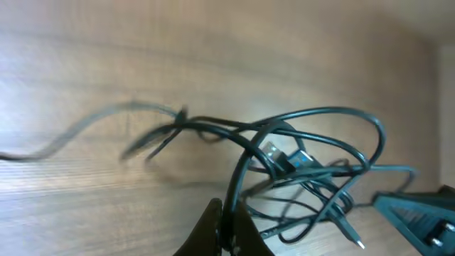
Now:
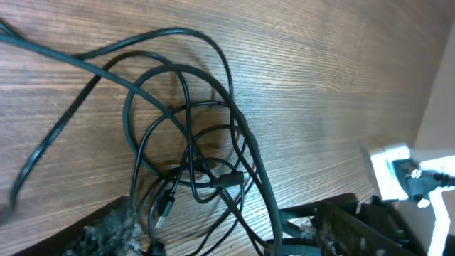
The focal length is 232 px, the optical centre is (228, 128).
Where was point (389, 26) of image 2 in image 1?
[381, 124]
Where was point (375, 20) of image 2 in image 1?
[369, 122]
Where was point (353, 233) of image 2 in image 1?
on the gripper
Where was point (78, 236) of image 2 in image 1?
on the gripper
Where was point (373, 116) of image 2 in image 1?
[387, 186]
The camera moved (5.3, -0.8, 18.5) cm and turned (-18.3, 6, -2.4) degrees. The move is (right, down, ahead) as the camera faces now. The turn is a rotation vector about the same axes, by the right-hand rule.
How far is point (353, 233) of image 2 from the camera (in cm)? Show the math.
In image 1: it moves with the camera, so can't triangulate
Depth by eye ≈ 7.0 cm
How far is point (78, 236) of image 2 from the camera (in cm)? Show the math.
In image 1: it moves with the camera, so can't triangulate
Depth by eye ≈ 6.2 cm
